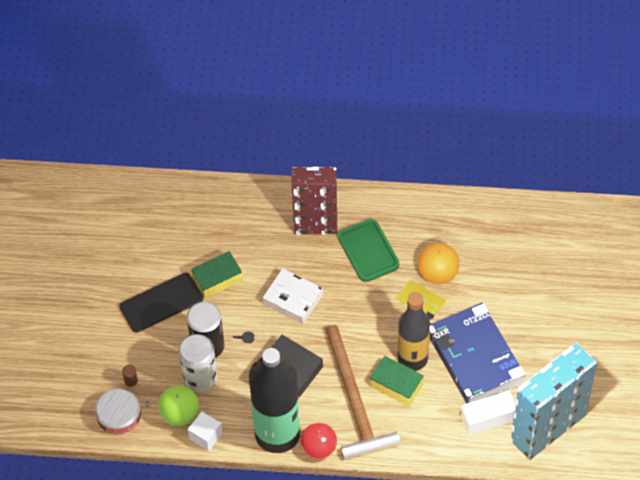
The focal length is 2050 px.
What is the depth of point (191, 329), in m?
3.895
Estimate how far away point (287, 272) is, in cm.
405.0
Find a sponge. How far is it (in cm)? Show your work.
Location: (217, 274)
Opposite edges: (196, 284), (237, 264)
Apparent size = √((237 − 196)² + (284 − 264)²) = 46 px
Real size ≈ 9.0 cm
Distance = focal length × real size ÷ apparent size = 2050 × 9.0 ÷ 46 = 401.1 cm
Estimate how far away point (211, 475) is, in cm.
480.3
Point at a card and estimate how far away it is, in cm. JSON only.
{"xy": [430, 298], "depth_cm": 404.6}
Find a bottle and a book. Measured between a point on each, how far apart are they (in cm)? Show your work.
Bottle: at (414, 334), depth ≈ 384.2 cm
Book: at (475, 354), depth ≈ 394.1 cm
Gap across the image ≈ 12.9 cm
Depth gap = 394.1 − 384.2 = 9.9 cm
Distance = √(gap across the image² + depth gap²) = √(12.9² + 9.9²) = 16.3 cm
